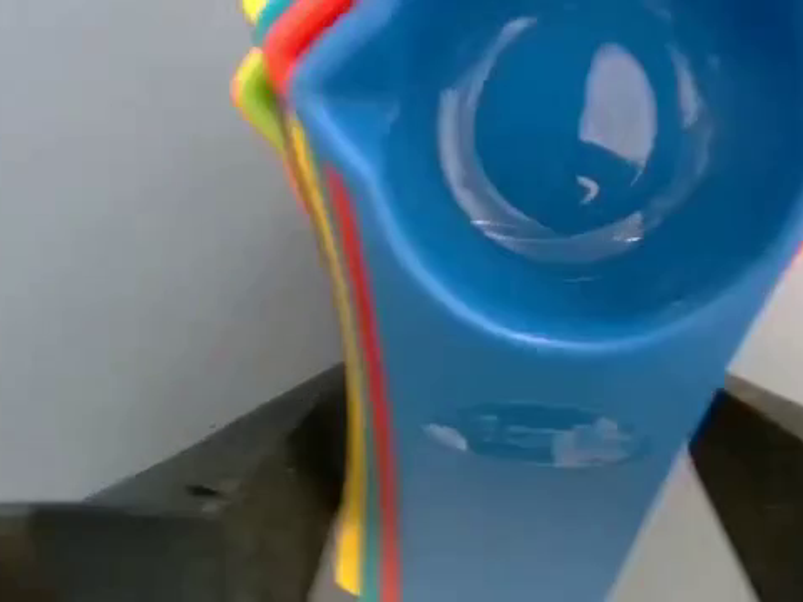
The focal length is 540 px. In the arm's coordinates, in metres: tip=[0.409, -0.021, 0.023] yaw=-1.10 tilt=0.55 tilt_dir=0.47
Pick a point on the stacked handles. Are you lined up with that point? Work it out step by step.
Stacked handles: at (517, 452)
Going straight down, the gripper lands at: (532, 393)
Offset right in the picture ≈ -0.004 m
Offset up in the picture ≈ -0.010 m
Picture right, in the arm's axes = (cos(yaw), sin(yaw)) = (cos(-1.10), sin(-1.10)) = (0.454, -0.891)
Picture up, in the arm's axes = (-sin(yaw), cos(yaw)) = (0.891, 0.454)
Move = offset right × picture right + offset up × picture up = -0.004 × (0.454, -0.891) + (-0.010) × (0.891, 0.454) = (-0.011, -0.001) m
New position = tip + move = (0.409, -0.021) + (-0.011, -0.001) = (0.398, -0.022) m
Distance to move = √((-0.011)² + (-0.001)²) = 0.011 m
Lined up (within 0.02 m)? 0.011 < 0.02, so yes
